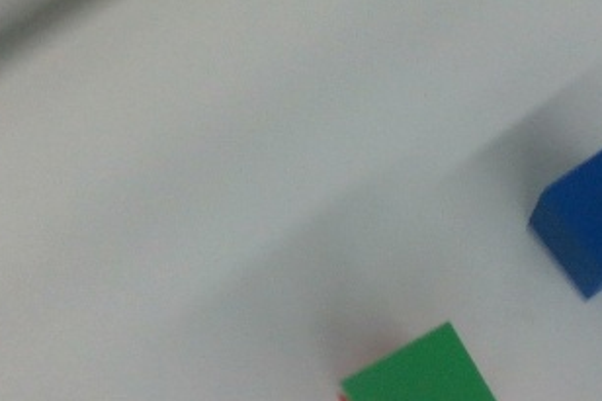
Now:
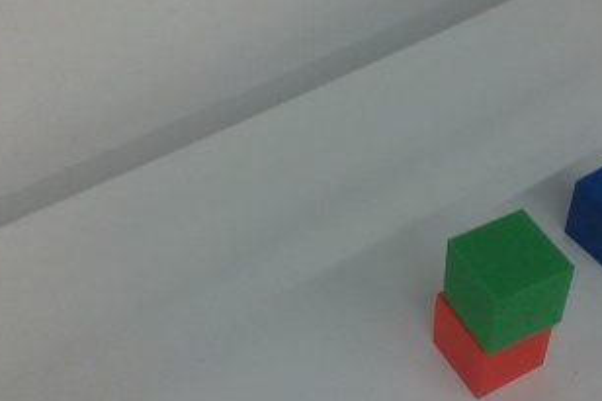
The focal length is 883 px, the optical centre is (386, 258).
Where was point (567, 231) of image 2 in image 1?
[531, 227]
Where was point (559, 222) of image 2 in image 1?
[520, 212]
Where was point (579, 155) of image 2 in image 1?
[553, 97]
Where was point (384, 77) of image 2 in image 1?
out of view
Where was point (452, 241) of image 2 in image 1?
[347, 377]
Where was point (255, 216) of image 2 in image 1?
[118, 209]
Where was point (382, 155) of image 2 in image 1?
[285, 102]
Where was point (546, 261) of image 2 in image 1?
out of view
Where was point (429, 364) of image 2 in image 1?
out of view
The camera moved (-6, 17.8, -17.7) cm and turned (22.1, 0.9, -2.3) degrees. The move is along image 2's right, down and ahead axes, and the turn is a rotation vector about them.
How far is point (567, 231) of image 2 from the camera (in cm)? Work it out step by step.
Same point in image 1: (531, 227)
Lens distortion: small
Without the rotation = (531, 227) rotated by (-22.1, -0.9, 2.3) degrees = (520, 587)
Shift in y = 587 − 231 = 356 px
Pixels from centre = 587 − 258 = 329 px
Depth = (focal length × move down − pixels from centre × move ahead) / shift = (883 × 17.8 − 329 × (-17.7)) / 356 = (15717.4 − (-5823.3)) / 356 = 21540.7 / 356 = 60.5 cm
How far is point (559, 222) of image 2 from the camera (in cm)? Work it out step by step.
Same point in image 1: (520, 212)
Lens distortion: small
Without the rotation = (520, 212) rotated by (-22.1, -0.9, 2.3) degrees = (508, 569)
Shift in y = 569 − 222 = 347 px
Pixels from centre = 569 − 258 = 311 px
Depth = (focal length × move down − pixels from centre × move ahead) / shift = (883 × 17.8 − 311 × (-17.7)) / 347 = (15717.4 − (-5504.7)) / 347 = 21222.1 / 347 = 61.2 cm
